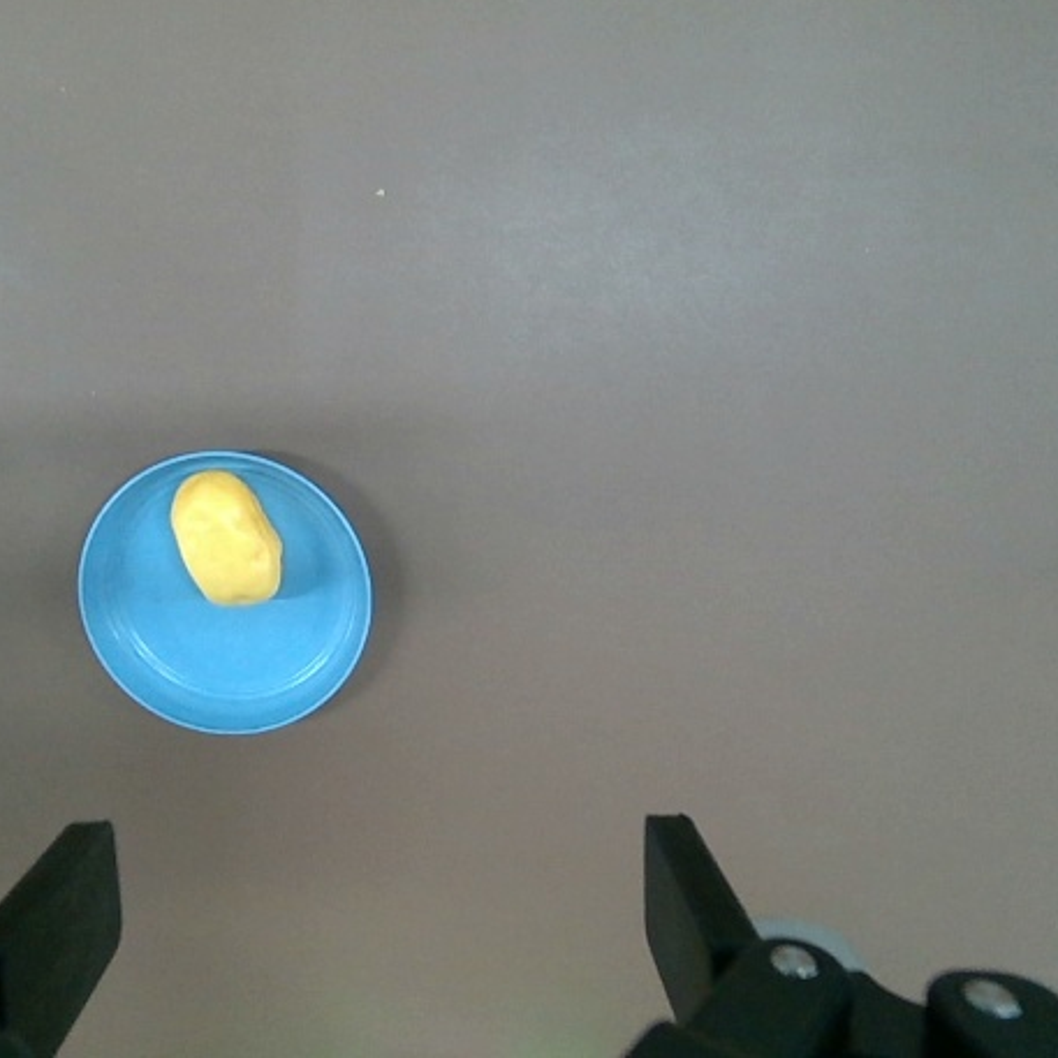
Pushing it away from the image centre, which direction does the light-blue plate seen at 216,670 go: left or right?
Left
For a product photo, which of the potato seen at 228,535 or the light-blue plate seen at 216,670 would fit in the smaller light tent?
The potato
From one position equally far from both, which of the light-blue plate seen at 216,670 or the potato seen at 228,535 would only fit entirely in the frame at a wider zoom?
The light-blue plate
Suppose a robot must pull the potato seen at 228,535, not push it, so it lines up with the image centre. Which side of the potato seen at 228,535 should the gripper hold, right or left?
Right
